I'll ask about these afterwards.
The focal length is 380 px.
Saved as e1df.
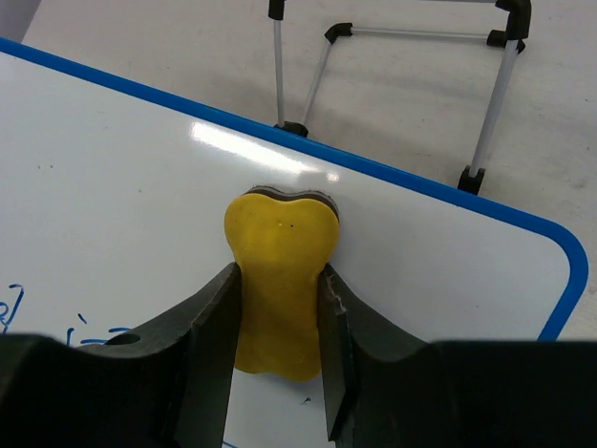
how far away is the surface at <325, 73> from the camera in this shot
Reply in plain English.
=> 33.5 centimeters from the camera.
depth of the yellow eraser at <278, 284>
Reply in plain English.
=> 13.2 centimeters.
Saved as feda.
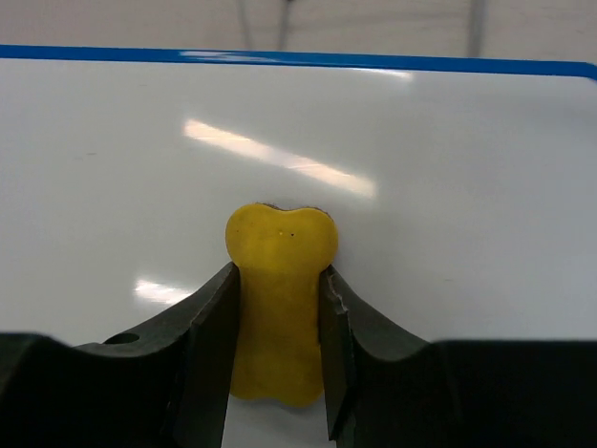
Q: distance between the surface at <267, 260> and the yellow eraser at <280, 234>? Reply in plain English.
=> Roughly 1.0 centimeters.
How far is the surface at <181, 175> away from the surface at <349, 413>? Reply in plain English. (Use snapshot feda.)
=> Just about 13.1 centimeters.
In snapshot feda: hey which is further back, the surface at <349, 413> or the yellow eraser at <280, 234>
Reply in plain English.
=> The yellow eraser at <280, 234> is farther.
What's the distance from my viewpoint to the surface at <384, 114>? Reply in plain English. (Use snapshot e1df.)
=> Its depth is about 30.7 centimeters.
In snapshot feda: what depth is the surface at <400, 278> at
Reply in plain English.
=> Maybe 15.8 centimeters.
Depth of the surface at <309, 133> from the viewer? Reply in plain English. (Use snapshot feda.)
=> 16.6 centimeters.
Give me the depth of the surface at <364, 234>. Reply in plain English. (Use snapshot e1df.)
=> The depth is 14.2 centimeters.
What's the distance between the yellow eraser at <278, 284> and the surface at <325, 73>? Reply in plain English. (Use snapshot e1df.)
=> Roughly 25.8 centimeters in a straight line.
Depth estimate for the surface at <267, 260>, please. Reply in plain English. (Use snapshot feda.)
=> Maybe 12.9 centimeters.
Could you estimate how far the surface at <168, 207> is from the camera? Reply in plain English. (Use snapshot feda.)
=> Estimated at 16.8 centimeters.
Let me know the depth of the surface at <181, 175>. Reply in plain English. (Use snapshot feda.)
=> It's about 16.8 centimeters away.
